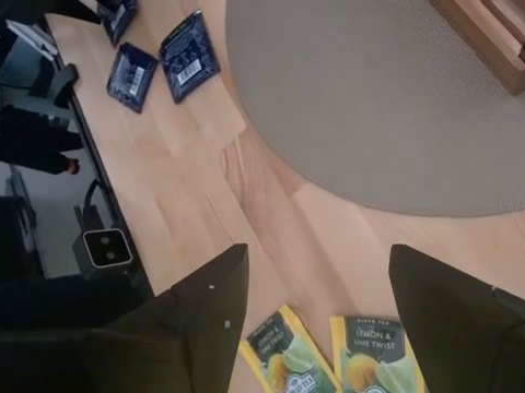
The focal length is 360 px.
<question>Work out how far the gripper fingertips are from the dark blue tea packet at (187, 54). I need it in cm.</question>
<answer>32.1cm</answer>
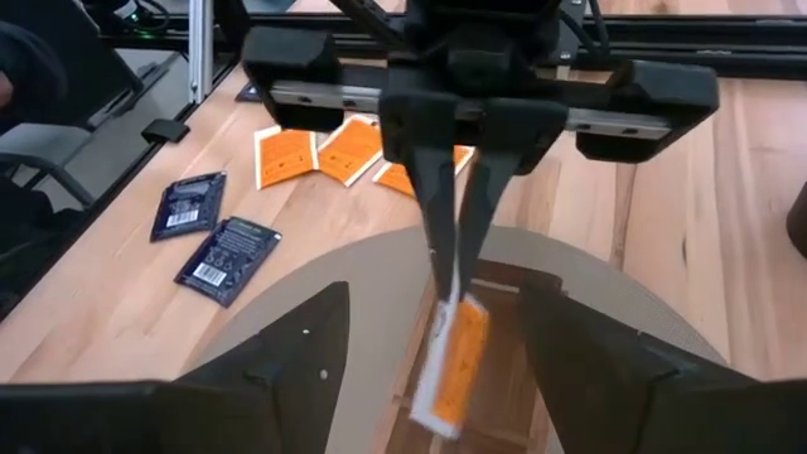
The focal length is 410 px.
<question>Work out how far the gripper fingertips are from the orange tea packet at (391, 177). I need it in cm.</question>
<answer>27.3cm</answer>
